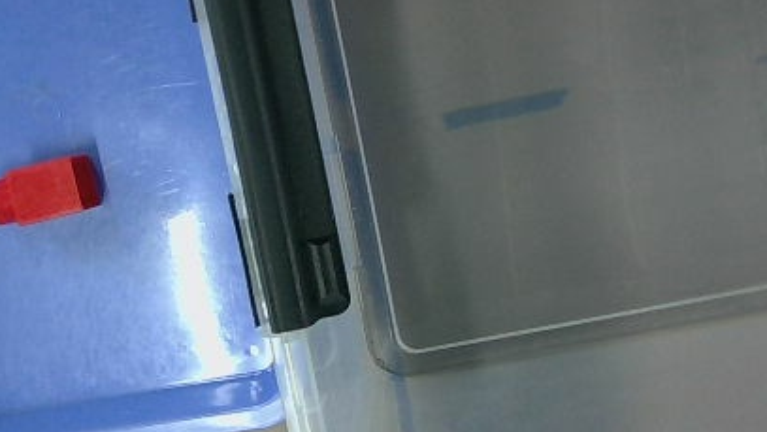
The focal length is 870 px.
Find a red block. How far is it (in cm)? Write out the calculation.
Pixel: (53, 189)
Edge pixels: (33, 164), (47, 219)
Span in pixels = sqrt((47 - 33)^2 + (219 - 164)^2) = 57 px
Physical span: about 3.1 cm
Distance = focal length * physical span / span in pixels = 870 * 3.1 / 57 = 47.3 cm
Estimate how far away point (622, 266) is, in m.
0.502
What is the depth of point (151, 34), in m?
0.501
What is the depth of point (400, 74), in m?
0.497
